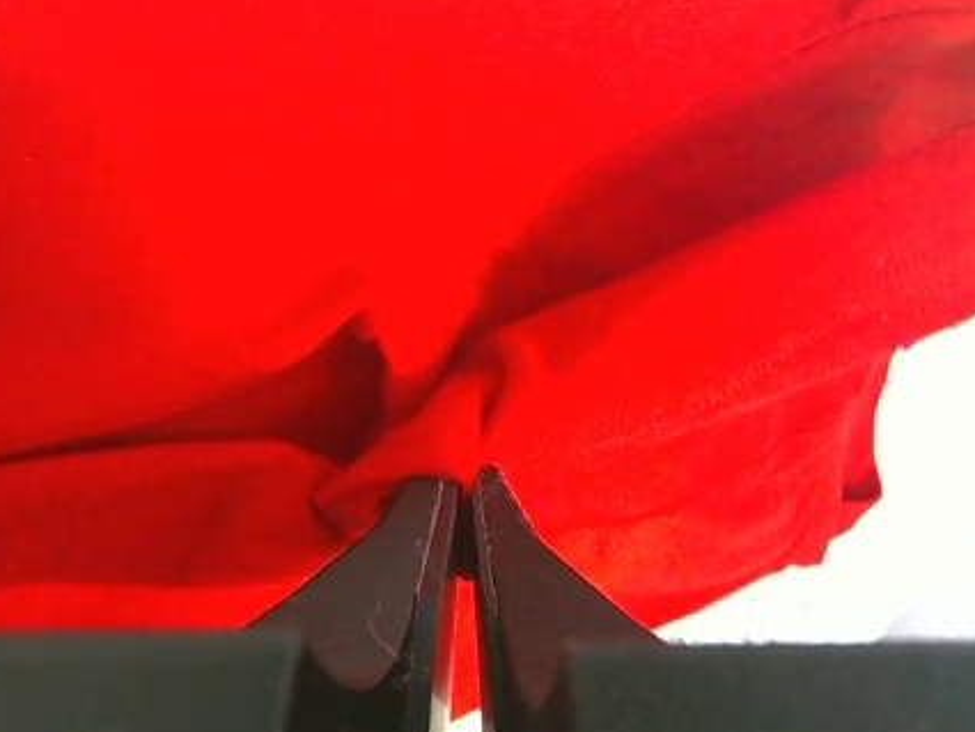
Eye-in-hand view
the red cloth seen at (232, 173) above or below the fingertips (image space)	above
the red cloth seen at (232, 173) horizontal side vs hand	left
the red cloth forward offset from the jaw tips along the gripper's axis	1.7 centimeters
